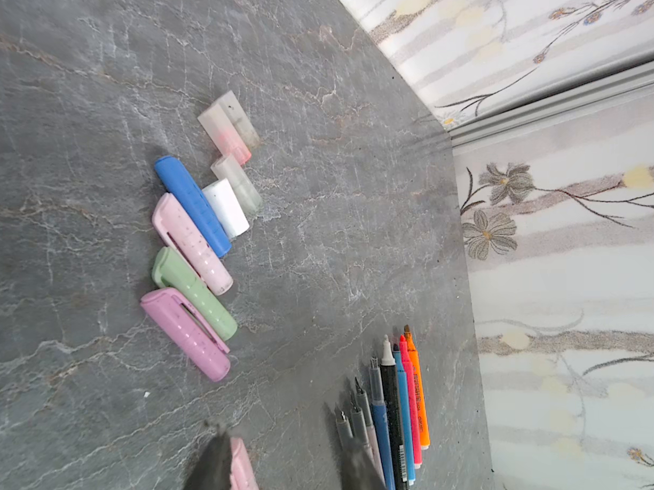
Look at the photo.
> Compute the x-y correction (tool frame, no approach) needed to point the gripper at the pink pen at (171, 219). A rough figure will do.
2 inches left, then 1 inch up
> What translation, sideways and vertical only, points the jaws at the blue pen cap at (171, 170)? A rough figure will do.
2 inches left, then 2 inches up
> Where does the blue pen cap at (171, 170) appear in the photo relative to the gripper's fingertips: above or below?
above
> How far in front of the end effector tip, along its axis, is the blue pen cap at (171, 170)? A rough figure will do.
5 inches
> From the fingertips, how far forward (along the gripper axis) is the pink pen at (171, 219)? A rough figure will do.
4 inches
